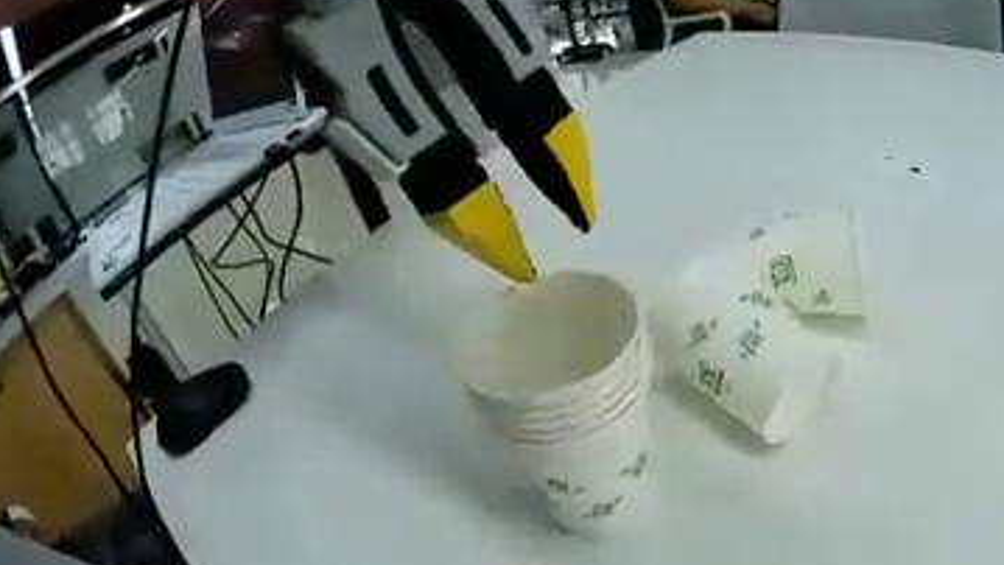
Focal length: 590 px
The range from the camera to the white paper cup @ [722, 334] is 276 millimeters.
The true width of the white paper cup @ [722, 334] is 60 millimeters.
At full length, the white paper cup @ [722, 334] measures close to 93 millimeters.
